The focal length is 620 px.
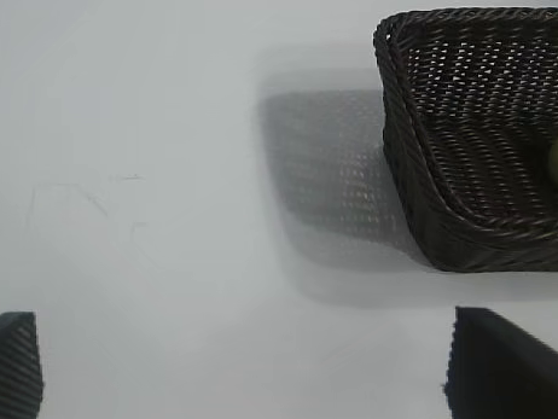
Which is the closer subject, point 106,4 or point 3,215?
point 3,215

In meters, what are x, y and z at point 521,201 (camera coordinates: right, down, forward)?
(0.177, -0.006, 0.468)

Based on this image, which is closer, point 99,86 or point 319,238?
point 319,238

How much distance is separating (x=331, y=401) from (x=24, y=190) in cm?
26.0

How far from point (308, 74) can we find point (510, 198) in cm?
20.6

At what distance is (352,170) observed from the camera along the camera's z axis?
1.616 ft

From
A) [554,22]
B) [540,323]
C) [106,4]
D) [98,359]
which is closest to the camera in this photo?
[98,359]

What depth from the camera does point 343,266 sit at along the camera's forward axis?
1.419ft

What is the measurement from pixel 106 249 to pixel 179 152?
10.4 cm

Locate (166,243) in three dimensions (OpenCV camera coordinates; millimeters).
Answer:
(-78, 23, 428)

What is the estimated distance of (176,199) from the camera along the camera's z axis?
0.454 m

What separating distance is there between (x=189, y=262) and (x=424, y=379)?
0.548 feet

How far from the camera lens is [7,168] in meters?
0.455

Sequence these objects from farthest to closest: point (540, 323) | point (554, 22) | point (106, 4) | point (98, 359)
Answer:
point (106, 4)
point (554, 22)
point (540, 323)
point (98, 359)

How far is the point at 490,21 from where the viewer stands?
0.472 metres

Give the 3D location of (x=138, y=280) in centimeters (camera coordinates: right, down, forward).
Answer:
(-9.2, 4.7, 40.6)

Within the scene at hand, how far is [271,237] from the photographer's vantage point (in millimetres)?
442

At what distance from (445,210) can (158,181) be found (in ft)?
0.688

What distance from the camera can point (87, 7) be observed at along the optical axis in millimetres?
590

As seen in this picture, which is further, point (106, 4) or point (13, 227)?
point (106, 4)

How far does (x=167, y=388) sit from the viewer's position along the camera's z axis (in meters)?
0.360

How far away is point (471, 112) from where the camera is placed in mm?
524

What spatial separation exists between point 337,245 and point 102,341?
0.565 ft
